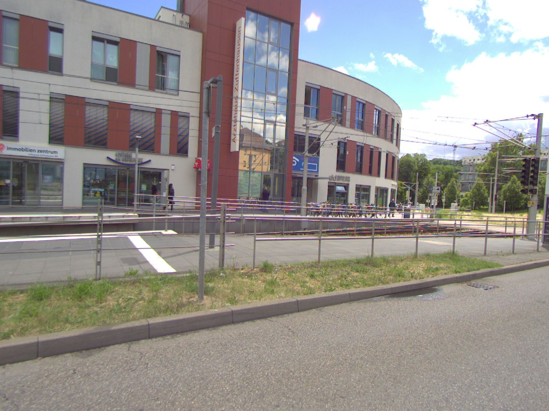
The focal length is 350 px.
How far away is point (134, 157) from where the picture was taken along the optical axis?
18545mm

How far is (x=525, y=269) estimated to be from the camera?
329 inches

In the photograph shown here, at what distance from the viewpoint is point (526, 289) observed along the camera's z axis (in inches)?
253

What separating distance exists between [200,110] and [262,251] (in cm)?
389

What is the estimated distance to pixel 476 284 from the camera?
6.76 m

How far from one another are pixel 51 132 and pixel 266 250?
62.9ft

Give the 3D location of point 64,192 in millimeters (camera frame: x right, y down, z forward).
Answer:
(-12892, -751, 21017)

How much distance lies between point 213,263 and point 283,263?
53.1 inches

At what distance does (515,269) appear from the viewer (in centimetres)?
837

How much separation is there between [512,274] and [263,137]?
21371mm

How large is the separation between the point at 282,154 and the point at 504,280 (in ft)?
72.9

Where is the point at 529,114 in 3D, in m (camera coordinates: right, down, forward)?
(13.04, -4.51, 18.89)

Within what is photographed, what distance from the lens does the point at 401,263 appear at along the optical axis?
764 cm

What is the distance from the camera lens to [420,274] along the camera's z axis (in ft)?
21.8

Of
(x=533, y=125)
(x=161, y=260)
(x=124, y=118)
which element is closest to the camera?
(x=161, y=260)

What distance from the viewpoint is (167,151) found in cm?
2399

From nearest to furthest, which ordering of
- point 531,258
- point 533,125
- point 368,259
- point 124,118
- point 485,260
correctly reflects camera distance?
point 368,259
point 485,260
point 531,258
point 533,125
point 124,118

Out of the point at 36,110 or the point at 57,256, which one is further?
the point at 36,110

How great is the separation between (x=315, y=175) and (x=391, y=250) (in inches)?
860

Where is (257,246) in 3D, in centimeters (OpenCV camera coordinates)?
(-40, 92, 833)

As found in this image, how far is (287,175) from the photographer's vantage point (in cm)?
2830

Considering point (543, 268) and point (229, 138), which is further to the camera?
point (229, 138)

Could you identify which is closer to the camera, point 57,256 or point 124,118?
point 57,256
